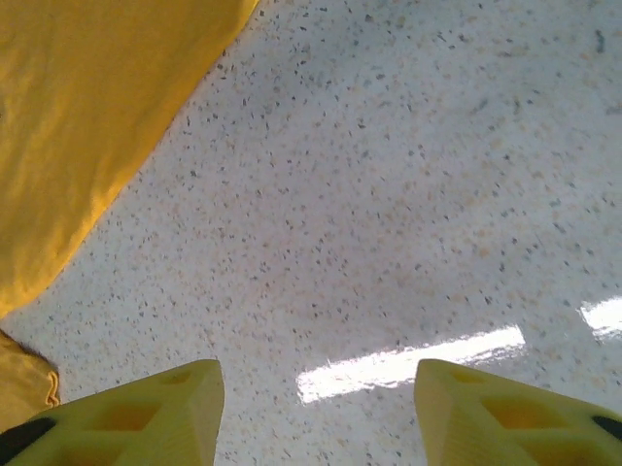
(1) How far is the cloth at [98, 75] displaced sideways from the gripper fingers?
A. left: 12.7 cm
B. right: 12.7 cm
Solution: A
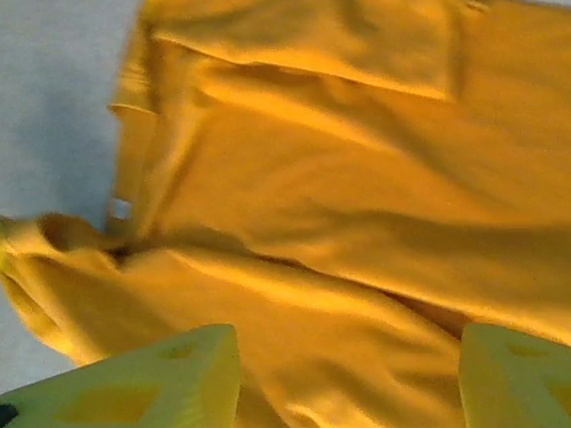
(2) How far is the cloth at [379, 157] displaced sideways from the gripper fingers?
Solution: Right: 2.0 cm
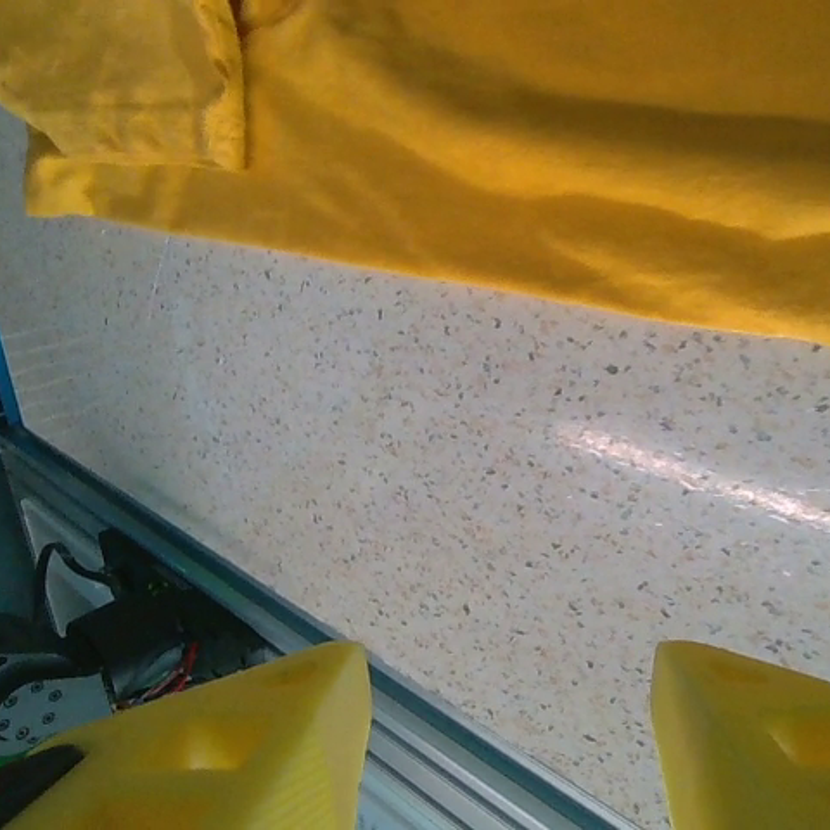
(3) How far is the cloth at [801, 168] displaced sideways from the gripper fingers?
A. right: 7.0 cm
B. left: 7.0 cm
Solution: A
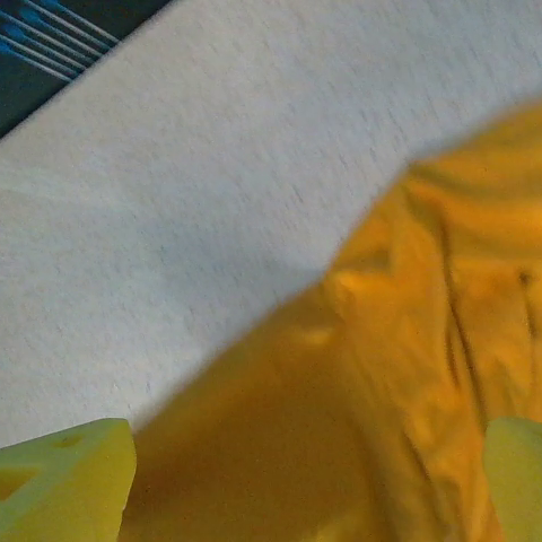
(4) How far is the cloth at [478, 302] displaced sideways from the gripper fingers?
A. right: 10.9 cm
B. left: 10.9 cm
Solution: A
